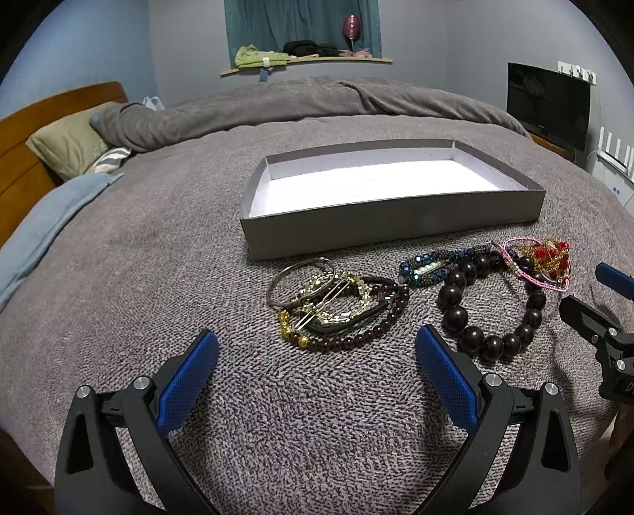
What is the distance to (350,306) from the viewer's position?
13.8 centimetres

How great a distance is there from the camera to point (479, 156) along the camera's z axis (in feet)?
0.86

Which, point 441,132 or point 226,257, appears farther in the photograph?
point 441,132

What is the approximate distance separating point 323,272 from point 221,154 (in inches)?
17.94

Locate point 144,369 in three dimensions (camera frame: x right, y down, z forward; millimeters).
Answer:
(-96, 60, 102)

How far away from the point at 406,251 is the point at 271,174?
0.22 meters

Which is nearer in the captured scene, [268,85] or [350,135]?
[350,135]

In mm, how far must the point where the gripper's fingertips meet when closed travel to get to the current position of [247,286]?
56

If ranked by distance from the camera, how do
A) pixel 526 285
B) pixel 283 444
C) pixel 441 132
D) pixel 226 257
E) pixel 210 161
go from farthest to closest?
pixel 441 132 → pixel 210 161 → pixel 226 257 → pixel 526 285 → pixel 283 444

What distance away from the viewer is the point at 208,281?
0.16 metres

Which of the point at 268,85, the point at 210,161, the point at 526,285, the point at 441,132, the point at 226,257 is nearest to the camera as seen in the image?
the point at 526,285

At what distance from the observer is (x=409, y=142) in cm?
30.7

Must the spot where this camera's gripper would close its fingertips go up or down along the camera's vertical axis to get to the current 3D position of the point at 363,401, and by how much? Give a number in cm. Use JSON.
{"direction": "down", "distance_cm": 2.8}

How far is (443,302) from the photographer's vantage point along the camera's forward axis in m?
0.12

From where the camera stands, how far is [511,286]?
12.8 cm

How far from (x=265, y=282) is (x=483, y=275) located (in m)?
0.15

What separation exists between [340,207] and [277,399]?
0.12 metres

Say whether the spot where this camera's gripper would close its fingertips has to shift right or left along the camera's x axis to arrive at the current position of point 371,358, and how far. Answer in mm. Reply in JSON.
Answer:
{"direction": "right", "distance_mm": 26}

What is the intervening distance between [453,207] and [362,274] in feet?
0.29

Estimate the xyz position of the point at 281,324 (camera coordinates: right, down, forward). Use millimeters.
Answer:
(-19, 33, 125)

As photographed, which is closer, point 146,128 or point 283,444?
point 283,444

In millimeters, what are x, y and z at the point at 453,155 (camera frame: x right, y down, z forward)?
(215, -168, 315)

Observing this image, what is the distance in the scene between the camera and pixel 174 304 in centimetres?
14.4

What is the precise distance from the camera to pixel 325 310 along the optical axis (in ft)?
0.45

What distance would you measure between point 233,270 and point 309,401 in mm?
109

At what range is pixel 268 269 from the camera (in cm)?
17.0

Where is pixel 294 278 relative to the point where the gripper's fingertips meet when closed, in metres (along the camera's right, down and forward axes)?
(-0.014, -0.024, 0.029)
